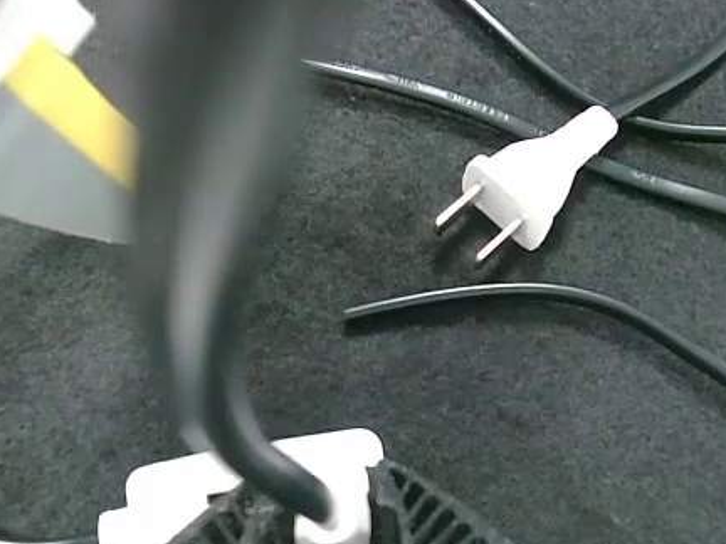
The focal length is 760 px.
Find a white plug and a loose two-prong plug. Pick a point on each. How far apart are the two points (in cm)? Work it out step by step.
White plug: pixel (333, 467), depth ≈ 13.0 cm
Loose two-prong plug: pixel (533, 182), depth ≈ 17.2 cm
Difference across the image ≈ 7.3 cm
Depth difference = 17.2 - 13.0 = 4.2 cm
Distance = √(difference across the image² + depth difference²) = √(7.3² + 4.2²) = 8.4 cm
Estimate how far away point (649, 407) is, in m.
0.171
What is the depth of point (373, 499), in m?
0.125
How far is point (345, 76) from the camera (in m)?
0.195
